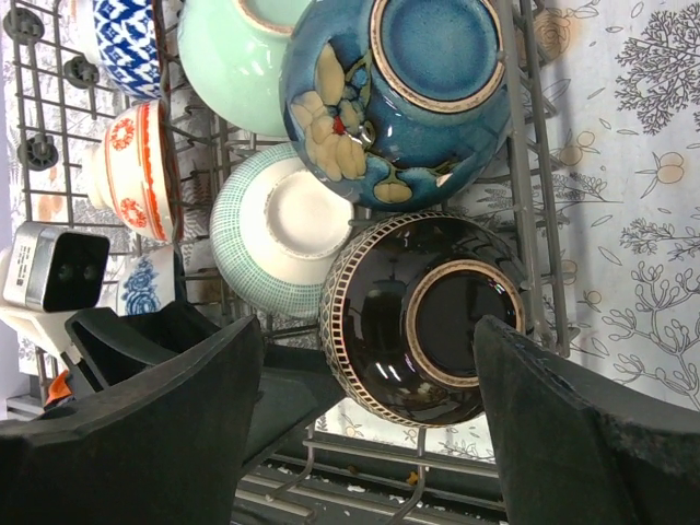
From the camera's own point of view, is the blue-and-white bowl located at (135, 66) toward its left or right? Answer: left
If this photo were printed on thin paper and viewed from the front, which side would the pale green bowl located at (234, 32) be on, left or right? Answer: left
